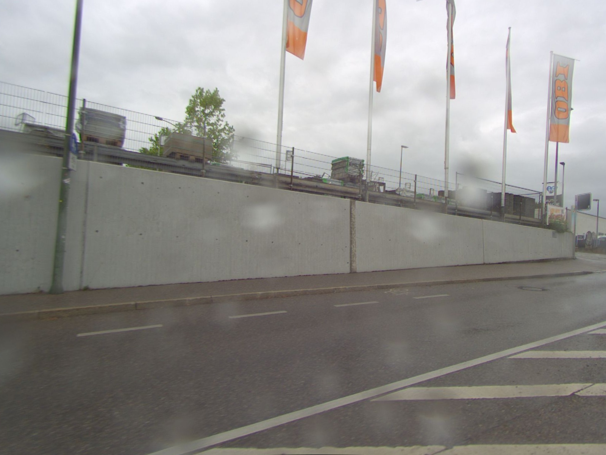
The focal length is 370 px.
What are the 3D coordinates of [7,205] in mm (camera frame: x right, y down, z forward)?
(-5388, -390, 7052)

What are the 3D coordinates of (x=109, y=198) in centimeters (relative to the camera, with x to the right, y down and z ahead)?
(-399, -59, 793)

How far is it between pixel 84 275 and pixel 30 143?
2.67 m

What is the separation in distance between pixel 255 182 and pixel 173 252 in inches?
104

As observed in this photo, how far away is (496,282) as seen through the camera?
9746 mm

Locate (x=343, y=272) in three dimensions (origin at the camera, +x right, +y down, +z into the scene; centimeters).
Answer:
(119, 127, 1082)

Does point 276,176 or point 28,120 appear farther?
point 276,176

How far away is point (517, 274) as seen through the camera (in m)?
11.4

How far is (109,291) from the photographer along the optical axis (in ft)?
25.5

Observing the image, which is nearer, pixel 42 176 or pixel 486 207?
pixel 42 176

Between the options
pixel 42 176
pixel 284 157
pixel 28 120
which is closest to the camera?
pixel 42 176

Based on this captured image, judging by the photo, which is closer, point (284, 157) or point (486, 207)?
point (284, 157)

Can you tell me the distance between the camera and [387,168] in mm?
12678

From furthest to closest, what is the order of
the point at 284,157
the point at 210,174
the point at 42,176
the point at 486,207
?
the point at 486,207 → the point at 284,157 → the point at 210,174 → the point at 42,176

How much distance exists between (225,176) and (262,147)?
1.24 meters

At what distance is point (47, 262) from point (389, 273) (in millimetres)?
8143

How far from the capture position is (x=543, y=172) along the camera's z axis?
60.8 feet

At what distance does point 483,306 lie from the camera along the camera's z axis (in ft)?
22.6

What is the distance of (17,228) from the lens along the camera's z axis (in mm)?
7112

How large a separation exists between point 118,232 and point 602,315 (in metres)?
9.28

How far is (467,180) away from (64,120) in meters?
14.4

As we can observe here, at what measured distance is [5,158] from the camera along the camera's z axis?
23.2ft

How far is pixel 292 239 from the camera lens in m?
10.2
